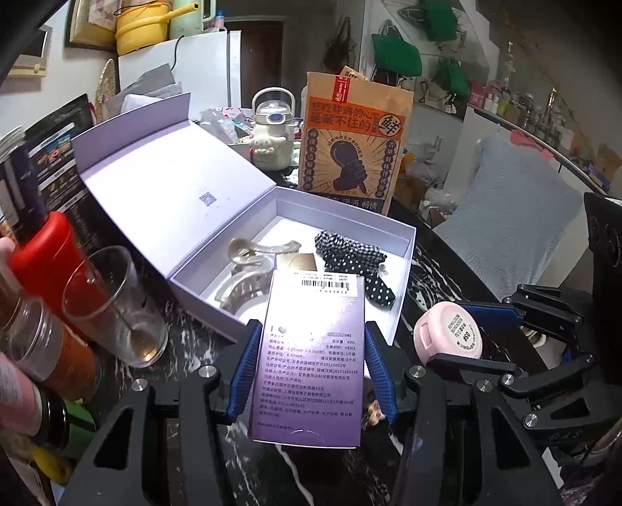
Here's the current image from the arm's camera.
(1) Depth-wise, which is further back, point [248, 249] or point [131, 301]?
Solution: point [248, 249]
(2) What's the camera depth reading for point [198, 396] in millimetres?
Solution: 62 mm
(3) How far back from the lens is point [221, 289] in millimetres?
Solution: 240 mm
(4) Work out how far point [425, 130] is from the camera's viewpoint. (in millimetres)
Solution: 1832 mm
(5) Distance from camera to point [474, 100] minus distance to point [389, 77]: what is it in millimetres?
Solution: -353 mm
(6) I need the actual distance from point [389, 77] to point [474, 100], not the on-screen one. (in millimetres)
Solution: 711 mm
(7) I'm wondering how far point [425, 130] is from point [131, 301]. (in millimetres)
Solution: 2463 mm
